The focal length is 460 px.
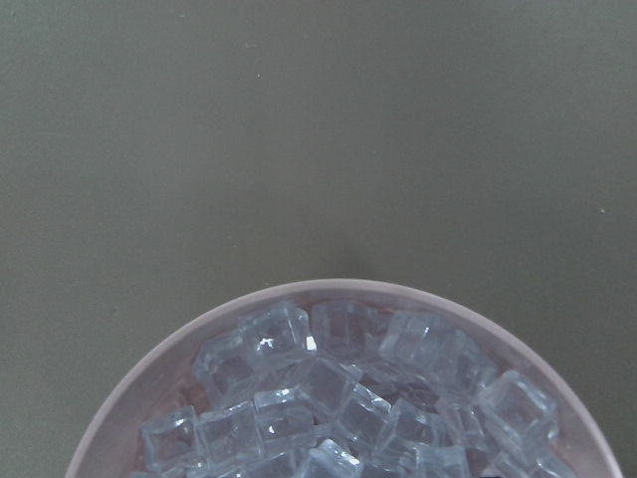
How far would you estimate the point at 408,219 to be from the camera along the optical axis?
260 millimetres

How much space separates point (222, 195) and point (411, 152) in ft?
0.361

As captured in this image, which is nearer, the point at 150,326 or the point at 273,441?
the point at 273,441

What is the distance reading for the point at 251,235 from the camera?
261mm

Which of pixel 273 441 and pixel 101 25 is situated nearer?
pixel 273 441

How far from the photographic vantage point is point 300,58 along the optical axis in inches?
10.58

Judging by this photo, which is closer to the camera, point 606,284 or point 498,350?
point 498,350

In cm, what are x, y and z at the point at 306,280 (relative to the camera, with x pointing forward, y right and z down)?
(25.9, -0.7, 2.2)

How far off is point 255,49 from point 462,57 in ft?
0.394

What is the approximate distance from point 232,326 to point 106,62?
0.618ft

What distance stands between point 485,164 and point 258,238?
0.442ft

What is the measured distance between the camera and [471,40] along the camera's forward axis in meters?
0.268

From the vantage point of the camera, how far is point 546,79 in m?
0.265

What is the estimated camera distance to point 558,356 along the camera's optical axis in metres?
0.252

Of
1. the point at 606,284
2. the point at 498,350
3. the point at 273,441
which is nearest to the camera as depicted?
the point at 498,350

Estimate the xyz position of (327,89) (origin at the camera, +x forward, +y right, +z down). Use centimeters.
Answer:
(26.7, 0.5, -8.8)

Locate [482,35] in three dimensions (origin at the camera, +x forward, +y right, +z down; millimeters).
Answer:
(268, 95, -120)

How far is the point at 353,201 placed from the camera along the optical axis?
0.857 ft

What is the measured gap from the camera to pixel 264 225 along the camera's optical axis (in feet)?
0.857

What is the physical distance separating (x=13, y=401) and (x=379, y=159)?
245 millimetres

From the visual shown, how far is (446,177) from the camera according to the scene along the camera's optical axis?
0.261 metres

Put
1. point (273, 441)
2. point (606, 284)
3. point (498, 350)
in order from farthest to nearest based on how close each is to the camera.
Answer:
point (606, 284), point (273, 441), point (498, 350)

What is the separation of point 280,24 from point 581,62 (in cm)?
17.6
